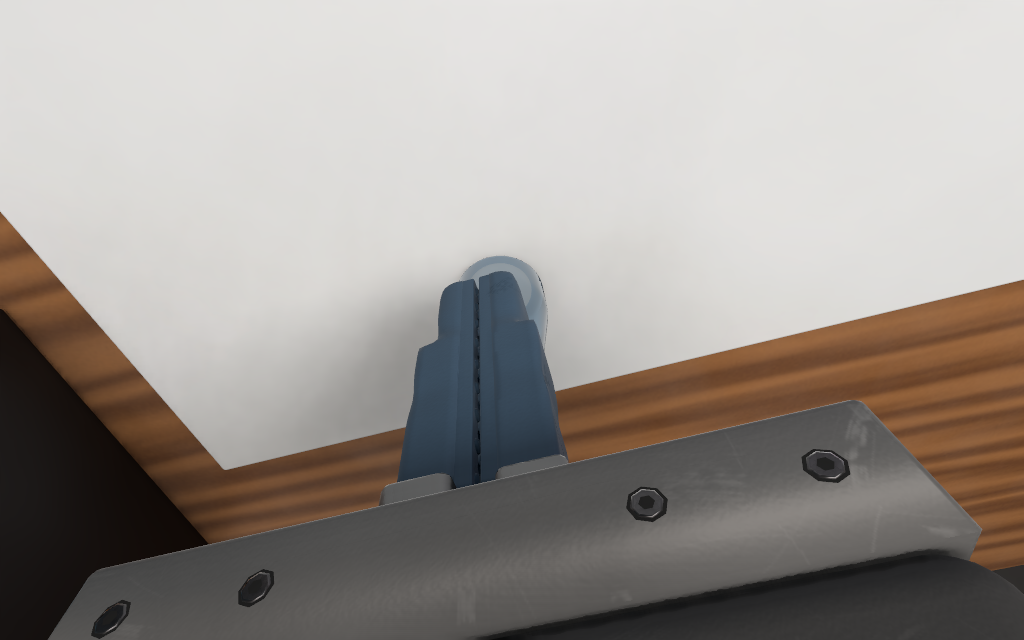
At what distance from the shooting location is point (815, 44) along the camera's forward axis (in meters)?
0.17

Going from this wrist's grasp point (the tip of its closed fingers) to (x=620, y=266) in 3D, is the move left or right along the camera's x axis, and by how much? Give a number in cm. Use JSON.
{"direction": "right", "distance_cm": 5.3}

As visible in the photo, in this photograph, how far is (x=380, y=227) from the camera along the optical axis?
0.19 metres

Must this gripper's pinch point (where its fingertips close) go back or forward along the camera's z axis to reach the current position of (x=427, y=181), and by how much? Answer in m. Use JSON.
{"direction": "forward", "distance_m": 0.031}

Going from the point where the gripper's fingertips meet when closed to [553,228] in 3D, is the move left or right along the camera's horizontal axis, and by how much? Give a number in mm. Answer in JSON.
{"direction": "right", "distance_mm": 24}

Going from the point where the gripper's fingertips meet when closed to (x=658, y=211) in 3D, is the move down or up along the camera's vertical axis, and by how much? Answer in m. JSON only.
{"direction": "up", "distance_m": 0.037}

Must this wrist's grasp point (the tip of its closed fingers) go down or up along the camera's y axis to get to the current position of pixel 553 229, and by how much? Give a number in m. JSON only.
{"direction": "up", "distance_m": 0.031}

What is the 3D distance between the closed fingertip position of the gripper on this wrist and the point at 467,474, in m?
0.07

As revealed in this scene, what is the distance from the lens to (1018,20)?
0.551 ft

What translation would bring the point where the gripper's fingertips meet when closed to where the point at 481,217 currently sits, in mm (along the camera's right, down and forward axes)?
(-4, -34, 40)

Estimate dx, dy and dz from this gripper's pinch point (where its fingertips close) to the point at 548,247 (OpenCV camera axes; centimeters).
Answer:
(2.3, -2.4, 4.8)

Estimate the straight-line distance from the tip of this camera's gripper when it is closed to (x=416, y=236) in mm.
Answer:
58

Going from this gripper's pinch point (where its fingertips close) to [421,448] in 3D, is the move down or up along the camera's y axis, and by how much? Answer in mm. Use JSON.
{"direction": "down", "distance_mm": 29}

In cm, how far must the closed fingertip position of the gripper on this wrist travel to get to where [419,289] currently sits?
6.3

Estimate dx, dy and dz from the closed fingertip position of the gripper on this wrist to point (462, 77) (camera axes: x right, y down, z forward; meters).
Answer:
(-0.008, -0.075, 0.013)

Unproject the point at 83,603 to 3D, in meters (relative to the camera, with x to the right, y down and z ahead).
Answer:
(-0.059, 0.039, 0.070)

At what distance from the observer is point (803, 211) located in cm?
20.1

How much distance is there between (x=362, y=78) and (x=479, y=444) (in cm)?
13.1

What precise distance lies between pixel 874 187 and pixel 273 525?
0.34 metres

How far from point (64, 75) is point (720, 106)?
0.21m
